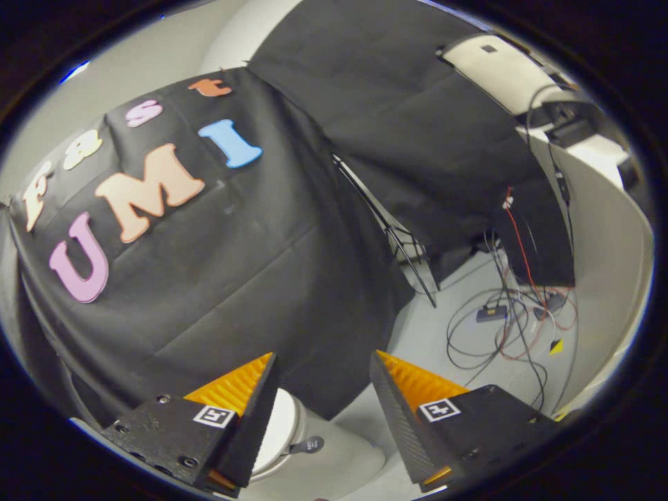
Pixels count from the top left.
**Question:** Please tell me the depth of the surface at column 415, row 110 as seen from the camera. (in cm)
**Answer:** Approx. 64.6 cm.

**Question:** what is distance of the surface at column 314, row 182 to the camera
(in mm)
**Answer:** Approx. 824 mm.

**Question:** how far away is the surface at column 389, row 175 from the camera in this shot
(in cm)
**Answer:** Approx. 91.4 cm.

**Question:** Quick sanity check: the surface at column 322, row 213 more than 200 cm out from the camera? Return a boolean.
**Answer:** False

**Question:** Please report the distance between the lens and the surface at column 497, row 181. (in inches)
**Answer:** Approx. 23.9 in.

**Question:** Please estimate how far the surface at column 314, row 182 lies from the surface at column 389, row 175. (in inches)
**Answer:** Approx. 13.4 in.

